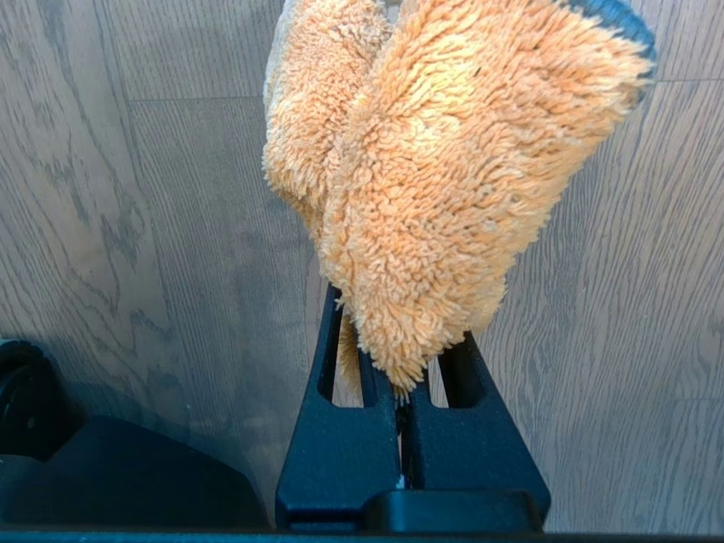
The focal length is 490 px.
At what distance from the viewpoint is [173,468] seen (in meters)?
0.479

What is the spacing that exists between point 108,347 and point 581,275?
465mm

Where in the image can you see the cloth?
[435, 174]

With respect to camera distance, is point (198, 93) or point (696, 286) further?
point (696, 286)

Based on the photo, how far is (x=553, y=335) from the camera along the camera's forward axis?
48.3 centimetres

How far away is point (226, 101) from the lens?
380mm

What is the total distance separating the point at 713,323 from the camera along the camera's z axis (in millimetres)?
481

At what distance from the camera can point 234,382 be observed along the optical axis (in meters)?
0.496

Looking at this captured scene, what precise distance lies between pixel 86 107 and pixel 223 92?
0.113m

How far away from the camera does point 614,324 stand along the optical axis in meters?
0.479

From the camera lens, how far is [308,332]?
47.5 cm

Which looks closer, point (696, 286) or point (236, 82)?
point (236, 82)

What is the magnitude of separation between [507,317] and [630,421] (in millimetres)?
200

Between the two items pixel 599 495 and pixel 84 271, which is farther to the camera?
pixel 599 495

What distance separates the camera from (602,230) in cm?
43.7

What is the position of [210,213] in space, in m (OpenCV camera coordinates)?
(-0.135, -0.051, 0.419)

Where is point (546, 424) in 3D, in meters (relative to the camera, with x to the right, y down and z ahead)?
(0.199, 0.167, 0.533)

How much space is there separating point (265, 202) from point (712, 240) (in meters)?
0.404
